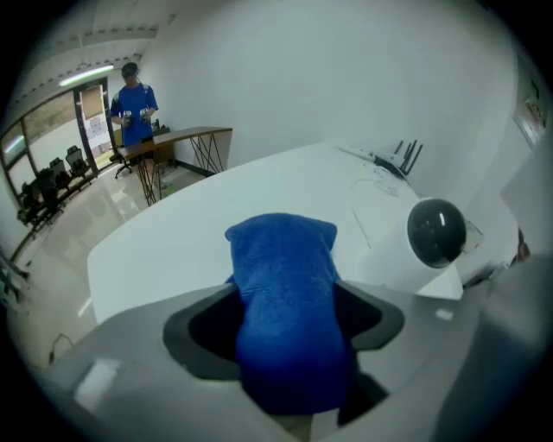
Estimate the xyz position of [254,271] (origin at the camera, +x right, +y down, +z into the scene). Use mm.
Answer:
(-20, 39, 92)

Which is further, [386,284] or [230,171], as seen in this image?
[230,171]

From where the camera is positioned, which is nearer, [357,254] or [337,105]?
[357,254]

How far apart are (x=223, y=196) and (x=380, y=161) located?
2.592 feet

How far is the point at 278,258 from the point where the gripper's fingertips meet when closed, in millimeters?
31

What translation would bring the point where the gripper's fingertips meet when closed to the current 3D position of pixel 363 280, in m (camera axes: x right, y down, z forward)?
(0.087, 0.017, 0.018)

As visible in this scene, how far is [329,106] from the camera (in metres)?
0.686

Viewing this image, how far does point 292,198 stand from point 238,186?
104 millimetres

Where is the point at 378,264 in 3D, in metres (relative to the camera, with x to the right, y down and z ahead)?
(0.131, 0.061, 0.146)

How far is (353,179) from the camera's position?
1.166 feet

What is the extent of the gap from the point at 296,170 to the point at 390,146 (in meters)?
0.811

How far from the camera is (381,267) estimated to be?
0.471 feet

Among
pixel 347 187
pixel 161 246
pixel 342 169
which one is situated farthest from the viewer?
pixel 342 169

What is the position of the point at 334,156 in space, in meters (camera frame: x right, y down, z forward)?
(0.243, -0.284, 0.535)

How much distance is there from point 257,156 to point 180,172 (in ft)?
5.102

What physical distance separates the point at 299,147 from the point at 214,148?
3.205 ft

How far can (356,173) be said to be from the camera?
0.415m

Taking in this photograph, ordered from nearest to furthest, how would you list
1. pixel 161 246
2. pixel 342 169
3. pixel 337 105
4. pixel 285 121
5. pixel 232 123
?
pixel 161 246 < pixel 342 169 < pixel 337 105 < pixel 285 121 < pixel 232 123

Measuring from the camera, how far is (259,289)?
0.082 metres

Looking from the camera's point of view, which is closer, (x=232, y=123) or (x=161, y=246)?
(x=161, y=246)

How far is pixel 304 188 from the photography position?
0.262 metres

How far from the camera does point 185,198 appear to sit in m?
0.193

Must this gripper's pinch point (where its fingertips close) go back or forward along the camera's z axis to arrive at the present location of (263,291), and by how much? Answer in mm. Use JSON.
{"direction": "back", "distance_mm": 30}

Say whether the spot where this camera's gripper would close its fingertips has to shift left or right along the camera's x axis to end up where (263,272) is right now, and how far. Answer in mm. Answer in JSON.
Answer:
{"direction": "left", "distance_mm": 20}

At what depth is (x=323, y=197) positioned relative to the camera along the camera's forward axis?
9.74 inches

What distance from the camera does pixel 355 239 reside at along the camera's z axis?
0.577 feet

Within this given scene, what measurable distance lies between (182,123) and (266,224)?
2.294m
